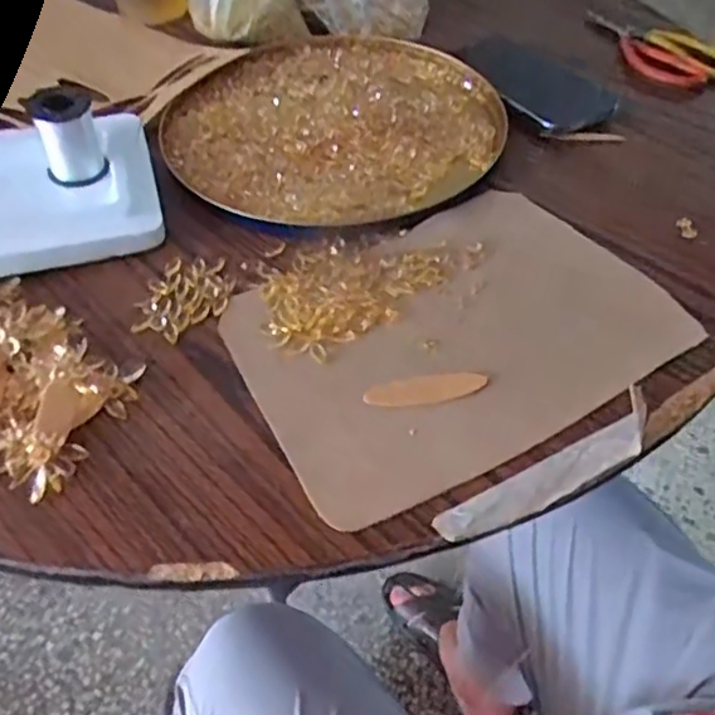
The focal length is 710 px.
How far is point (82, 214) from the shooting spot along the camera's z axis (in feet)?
1.622

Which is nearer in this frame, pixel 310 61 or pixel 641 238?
pixel 641 238

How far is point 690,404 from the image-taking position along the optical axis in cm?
41.5

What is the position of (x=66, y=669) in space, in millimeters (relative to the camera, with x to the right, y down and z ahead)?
(-407, 435, 996)

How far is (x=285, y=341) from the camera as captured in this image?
0.441 m

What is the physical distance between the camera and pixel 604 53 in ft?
2.144

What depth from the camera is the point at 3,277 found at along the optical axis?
0.473 metres

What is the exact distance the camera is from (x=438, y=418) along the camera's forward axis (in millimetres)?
403

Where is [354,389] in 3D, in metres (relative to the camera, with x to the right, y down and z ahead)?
(-0.002, 0.019, 0.417)

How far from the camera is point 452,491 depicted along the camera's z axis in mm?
375

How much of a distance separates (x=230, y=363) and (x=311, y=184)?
0.169m

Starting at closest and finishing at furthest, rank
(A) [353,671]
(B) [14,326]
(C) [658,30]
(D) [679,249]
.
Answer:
1. (B) [14,326]
2. (D) [679,249]
3. (A) [353,671]
4. (C) [658,30]

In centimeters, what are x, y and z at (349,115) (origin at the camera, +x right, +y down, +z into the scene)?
(-0.7, -19.6, 57.8)

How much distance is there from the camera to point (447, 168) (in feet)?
1.810

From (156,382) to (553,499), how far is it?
0.779 feet

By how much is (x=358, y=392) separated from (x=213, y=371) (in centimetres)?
9.0

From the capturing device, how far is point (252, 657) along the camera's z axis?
50.1 centimetres

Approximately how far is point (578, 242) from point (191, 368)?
0.281 meters

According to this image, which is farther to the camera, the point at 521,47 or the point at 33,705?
the point at 33,705

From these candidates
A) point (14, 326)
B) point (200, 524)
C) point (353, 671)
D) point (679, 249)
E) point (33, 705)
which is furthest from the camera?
point (33, 705)

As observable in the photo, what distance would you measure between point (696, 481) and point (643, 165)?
2.569 ft

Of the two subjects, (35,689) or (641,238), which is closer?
(641,238)

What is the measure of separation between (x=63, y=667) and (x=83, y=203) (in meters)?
0.766
